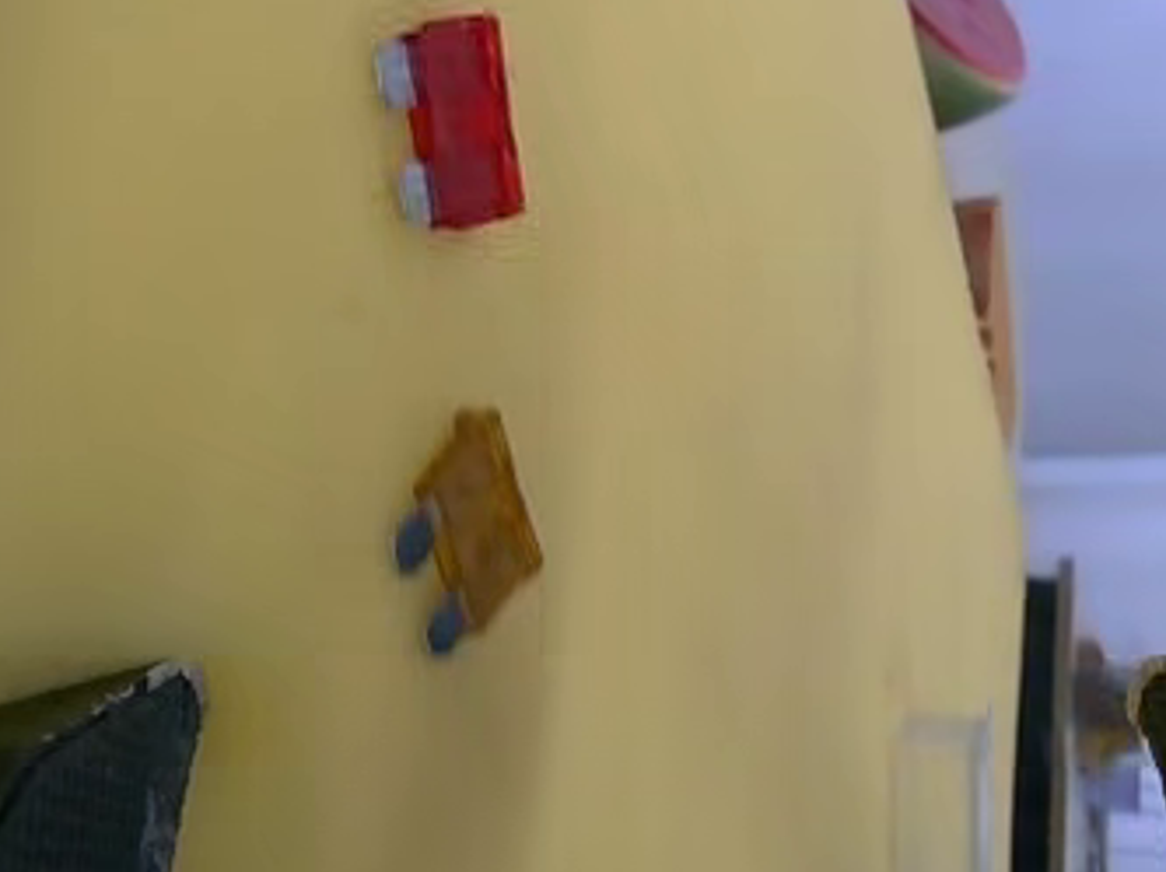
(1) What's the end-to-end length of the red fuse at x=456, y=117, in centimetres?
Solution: 1.8
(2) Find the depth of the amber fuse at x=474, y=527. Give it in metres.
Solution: 0.135
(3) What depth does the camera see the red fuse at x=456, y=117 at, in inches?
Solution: 4.8
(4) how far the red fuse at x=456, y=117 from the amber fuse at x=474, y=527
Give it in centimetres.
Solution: 3.8
